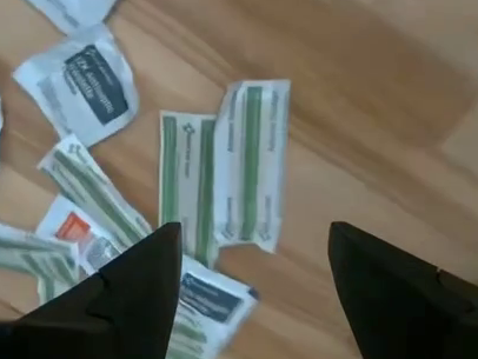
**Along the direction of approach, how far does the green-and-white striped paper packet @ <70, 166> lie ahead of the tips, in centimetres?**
about 9.3 centimetres

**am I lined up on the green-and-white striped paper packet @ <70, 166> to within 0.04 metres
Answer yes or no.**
no

